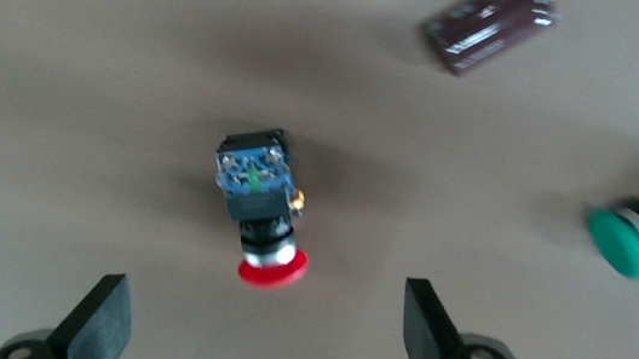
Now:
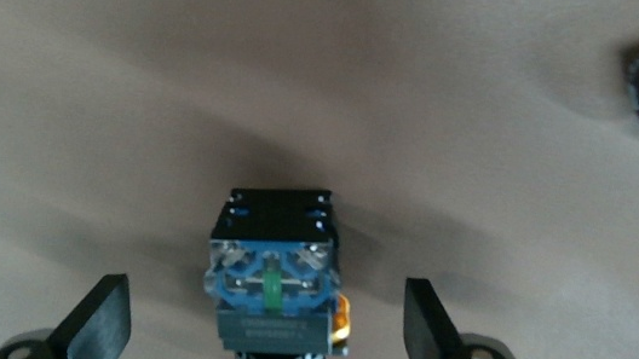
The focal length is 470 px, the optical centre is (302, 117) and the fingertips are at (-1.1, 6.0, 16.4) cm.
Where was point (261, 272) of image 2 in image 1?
[246, 170]
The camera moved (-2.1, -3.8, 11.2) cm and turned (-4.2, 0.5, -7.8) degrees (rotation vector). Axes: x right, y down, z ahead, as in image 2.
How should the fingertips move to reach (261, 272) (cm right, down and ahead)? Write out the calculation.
Same point in image 1: (246, 170)
Lens distortion: small
Corrected for the turn = (246, 170) rotated by (4.2, -0.5, 7.8) degrees = (238, 127)
Parallax in y = 127 - 272 = -145 px
Pixels from centre = 127 - 117 = 10 px
Depth = (focal length * move down - pixels from centre * move ahead) / parallax = (470 * (-3.8) - 10 * 11.2) / (-145) = (-1786 - 112) / (-145) = -1898 / (-145) = 13.1 cm
Right of the camera = (x - centre x) * depth / focal length = (261 - 302) * 13.1 / 470 = -1.1 cm
Down from the camera = (y - centre y) * depth / focal length = (272 - 117) * 13.1 / 470 = 4.3 cm
From the fingertips = (right, down, depth) - fingertips = (-1.1, 4.3, 13.1) - (-1.1, 6.0, 16.4) = (0.0, -1.7, -3.3) cm
Is that point where the fingertips would close? no
